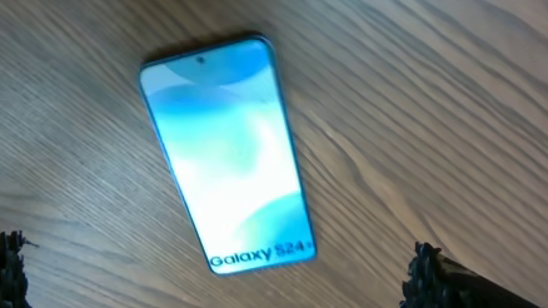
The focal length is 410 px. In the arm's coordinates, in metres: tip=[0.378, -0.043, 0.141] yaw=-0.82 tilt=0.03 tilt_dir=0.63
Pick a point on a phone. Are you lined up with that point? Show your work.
Phone: pixel (210, 87)
Where the gripper would land: (219, 83)
Offset right in the image ≈ -0.003 m
Offset up in the image ≈ -0.002 m
Image right, in the arm's axes = (cos(yaw), sin(yaw)) = (cos(-0.82), sin(-0.82)) = (0.682, -0.731)
Image up, in the arm's axes = (-sin(yaw), cos(yaw)) = (0.731, 0.682)
Move = offset right × image right + offset up × image up = -0.003 × (0.682, -0.731) + (-0.002) × (0.731, 0.682) = (-0.004, 0.001) m
New position = tip + move = (0.378, -0.043) + (-0.004, 0.001) = (0.374, -0.042) m
Length of the move = √((-0.004)² + 0.001²) = 0.004 m
Lined up (within 0.02 m)? 0.004 < 0.02, so yes
